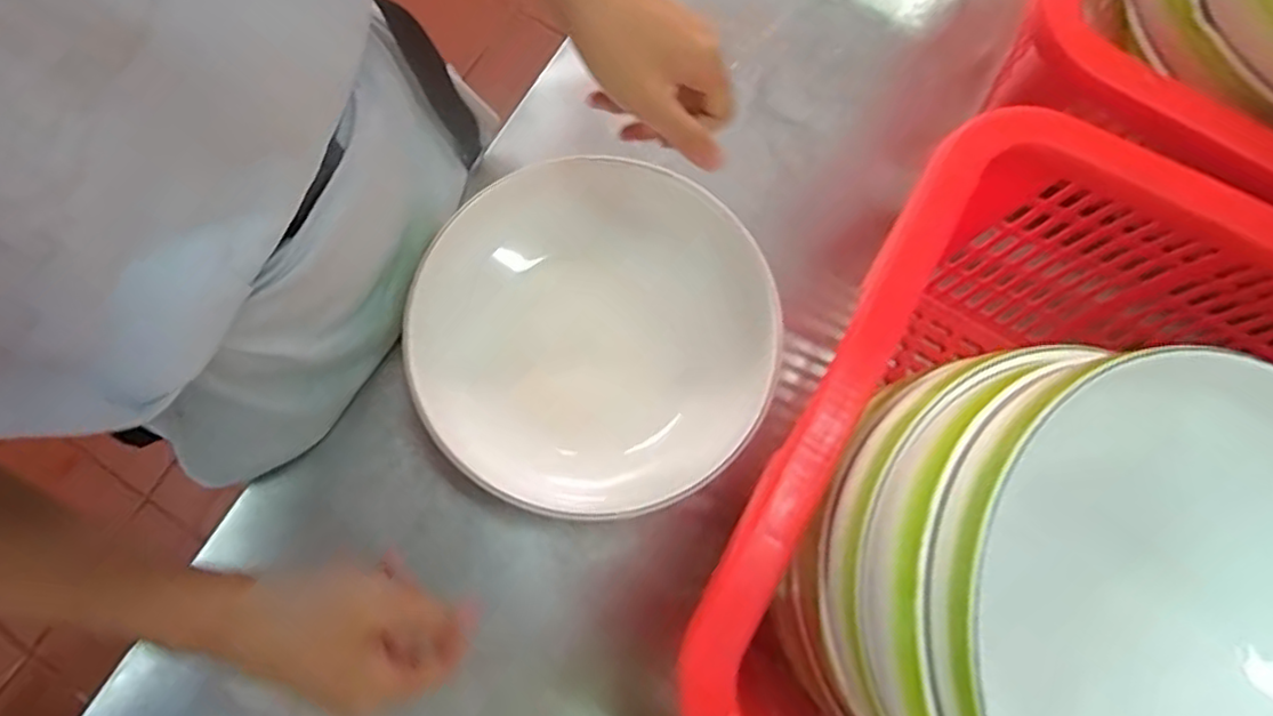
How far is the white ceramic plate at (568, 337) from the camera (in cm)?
49.8
